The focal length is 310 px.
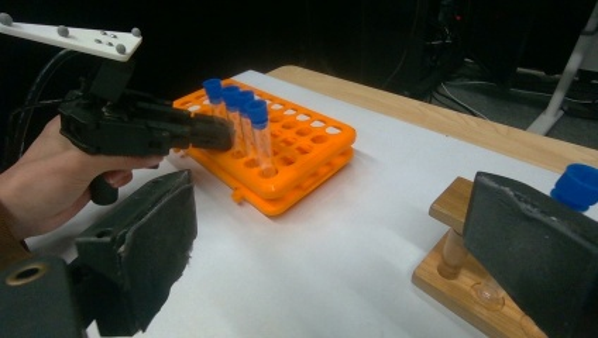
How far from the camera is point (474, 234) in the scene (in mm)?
86

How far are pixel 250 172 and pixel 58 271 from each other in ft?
0.735

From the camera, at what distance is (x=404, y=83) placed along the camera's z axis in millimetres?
1548

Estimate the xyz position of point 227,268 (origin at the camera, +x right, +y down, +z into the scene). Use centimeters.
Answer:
(-5.9, 8.4, 25.8)

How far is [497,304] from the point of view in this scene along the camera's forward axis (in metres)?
0.196

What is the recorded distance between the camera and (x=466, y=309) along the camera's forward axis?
0.655ft

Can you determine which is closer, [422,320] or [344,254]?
[422,320]

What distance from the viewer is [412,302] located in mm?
219

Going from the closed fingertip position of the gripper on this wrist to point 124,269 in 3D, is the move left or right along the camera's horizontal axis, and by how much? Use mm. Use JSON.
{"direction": "left", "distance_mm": 43}

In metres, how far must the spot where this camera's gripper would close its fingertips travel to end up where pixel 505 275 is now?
0.060

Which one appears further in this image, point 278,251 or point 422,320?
point 278,251

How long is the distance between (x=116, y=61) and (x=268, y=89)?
0.320 metres

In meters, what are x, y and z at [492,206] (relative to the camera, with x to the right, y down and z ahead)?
(0.050, 0.010, 0.079)

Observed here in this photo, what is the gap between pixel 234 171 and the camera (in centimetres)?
29.0

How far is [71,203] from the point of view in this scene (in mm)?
258

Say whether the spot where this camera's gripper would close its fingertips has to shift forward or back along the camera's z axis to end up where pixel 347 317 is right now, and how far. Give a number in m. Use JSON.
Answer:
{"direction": "forward", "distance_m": 0.103}

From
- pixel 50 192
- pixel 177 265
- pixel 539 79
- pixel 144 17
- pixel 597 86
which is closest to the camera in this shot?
pixel 177 265

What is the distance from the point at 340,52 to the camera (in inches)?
60.82

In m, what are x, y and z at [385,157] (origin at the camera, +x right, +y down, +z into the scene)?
(0.100, -0.013, 0.352)

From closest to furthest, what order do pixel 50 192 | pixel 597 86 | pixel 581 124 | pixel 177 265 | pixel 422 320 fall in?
pixel 177 265 < pixel 422 320 < pixel 50 192 < pixel 581 124 < pixel 597 86

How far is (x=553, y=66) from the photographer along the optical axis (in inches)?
67.47

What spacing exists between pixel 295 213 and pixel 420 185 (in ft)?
0.428

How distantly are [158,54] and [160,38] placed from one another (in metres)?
0.055

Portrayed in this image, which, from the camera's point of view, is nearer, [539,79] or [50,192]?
[50,192]

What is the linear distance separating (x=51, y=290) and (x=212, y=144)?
252mm

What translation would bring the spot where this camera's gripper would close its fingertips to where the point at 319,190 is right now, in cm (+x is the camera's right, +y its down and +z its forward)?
(1.3, 1.7, 20.7)

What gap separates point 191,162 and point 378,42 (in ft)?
4.272
